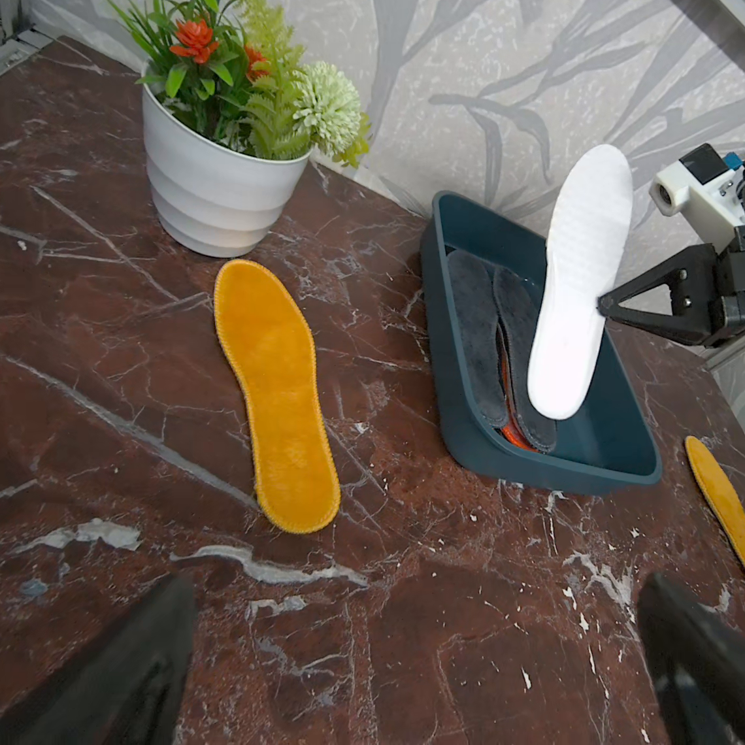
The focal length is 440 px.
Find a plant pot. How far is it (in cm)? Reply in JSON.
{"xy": [220, 193], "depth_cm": 33.8}
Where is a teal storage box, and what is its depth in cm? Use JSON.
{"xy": [612, 422], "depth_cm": 50.8}
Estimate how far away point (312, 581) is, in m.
0.289
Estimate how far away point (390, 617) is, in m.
0.302
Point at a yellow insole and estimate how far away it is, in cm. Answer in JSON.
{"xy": [263, 332], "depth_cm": 37.6}
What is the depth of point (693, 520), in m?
0.551
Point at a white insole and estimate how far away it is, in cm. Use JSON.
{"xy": [590, 223], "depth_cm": 36.7}
